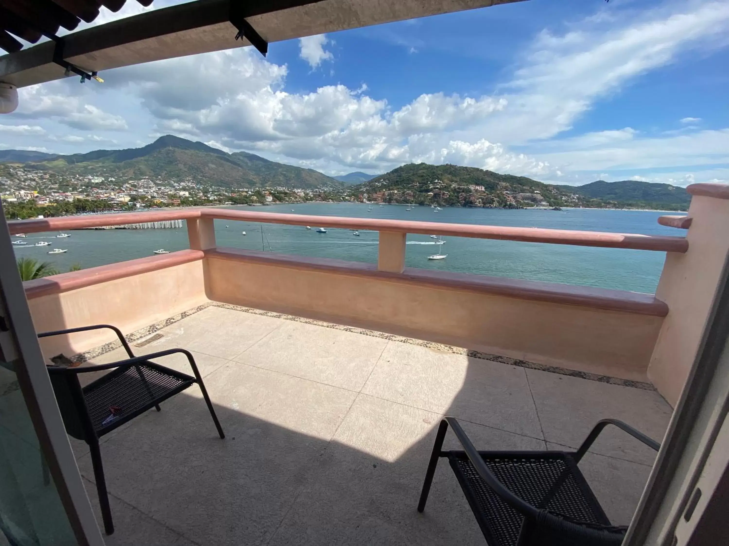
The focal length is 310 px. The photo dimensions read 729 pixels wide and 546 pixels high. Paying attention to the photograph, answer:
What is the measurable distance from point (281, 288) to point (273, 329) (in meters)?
0.53

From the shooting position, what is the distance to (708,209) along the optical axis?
2078mm

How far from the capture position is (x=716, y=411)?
44cm

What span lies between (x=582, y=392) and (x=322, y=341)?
7.32ft

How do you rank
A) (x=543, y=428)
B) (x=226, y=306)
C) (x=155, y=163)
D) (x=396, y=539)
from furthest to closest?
(x=155, y=163) → (x=226, y=306) → (x=543, y=428) → (x=396, y=539)

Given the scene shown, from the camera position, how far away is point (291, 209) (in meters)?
11.9

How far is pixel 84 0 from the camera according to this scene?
5.97 feet

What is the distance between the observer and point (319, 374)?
2559 millimetres

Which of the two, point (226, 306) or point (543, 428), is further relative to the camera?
point (226, 306)

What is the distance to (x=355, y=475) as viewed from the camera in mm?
1678

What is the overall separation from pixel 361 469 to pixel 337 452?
178 millimetres

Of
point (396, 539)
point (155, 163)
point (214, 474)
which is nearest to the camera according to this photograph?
point (396, 539)

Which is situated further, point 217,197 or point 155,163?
point 155,163

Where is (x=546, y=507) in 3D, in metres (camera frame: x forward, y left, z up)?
(1.15, -0.68, -0.87)

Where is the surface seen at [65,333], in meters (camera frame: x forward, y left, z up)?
(1.89, 1.83, -0.37)

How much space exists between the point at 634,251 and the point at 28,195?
7.36 metres

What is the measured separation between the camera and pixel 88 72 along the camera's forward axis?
2807 mm

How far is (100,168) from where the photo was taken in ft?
65.2

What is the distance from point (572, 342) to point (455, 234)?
4.53 feet

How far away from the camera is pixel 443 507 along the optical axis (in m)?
1.52

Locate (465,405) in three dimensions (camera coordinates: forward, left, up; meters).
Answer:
(2.24, -0.73, -0.96)

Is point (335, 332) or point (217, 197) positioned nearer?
point (335, 332)

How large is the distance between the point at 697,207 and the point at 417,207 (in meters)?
23.1
